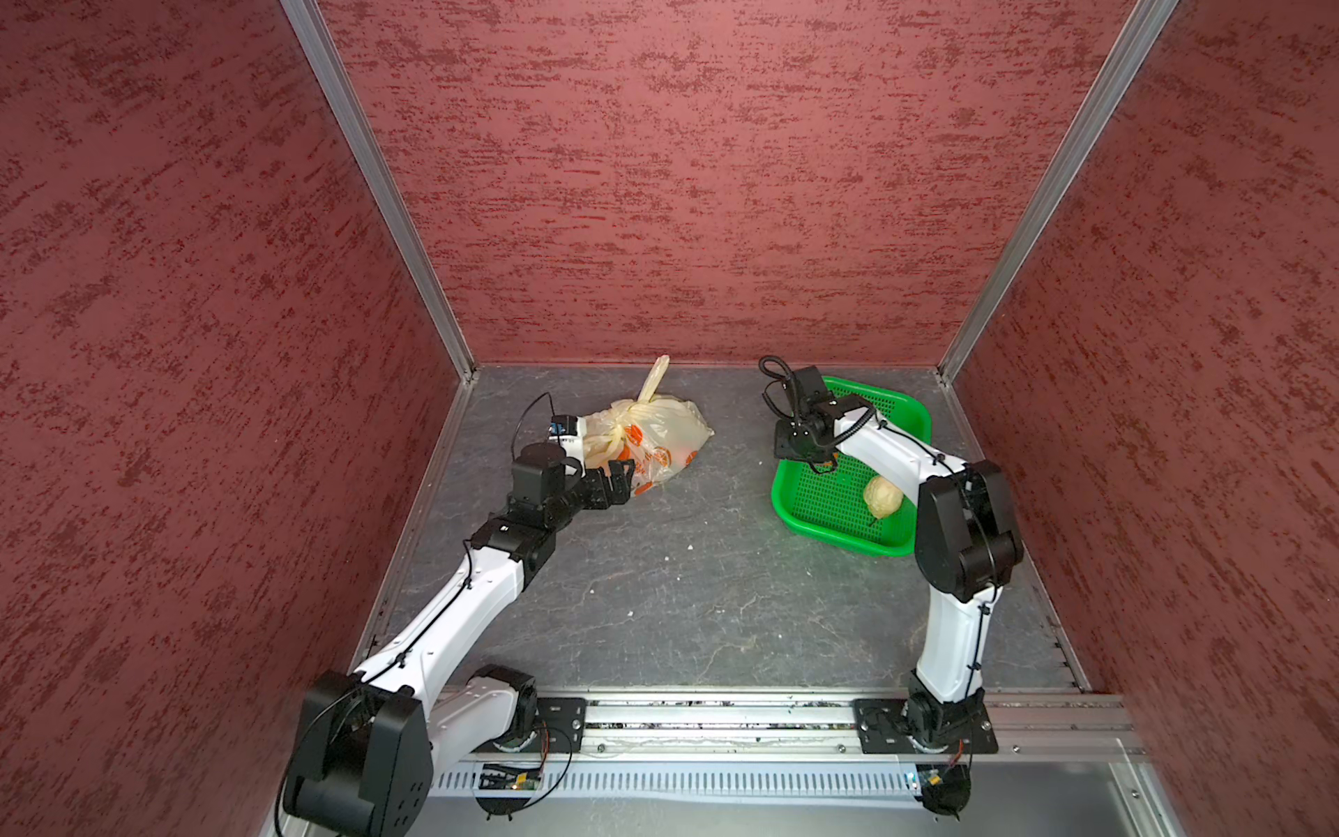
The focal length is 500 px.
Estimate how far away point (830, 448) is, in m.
0.896
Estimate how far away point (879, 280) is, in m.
1.083
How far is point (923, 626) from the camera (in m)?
0.859
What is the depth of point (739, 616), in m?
0.862
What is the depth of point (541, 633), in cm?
84.0
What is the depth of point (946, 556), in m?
0.537
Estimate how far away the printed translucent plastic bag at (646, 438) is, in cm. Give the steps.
Physical size ≈ 18.2 cm
Edge pixels: (617, 402), (676, 474)
Size in pixels = √((676 - 617)² + (474 - 402)²) = 93 px
Distance from the camera = focal length · physical size / size in pixels = 500 · 18.2 / 93 = 97.8 cm
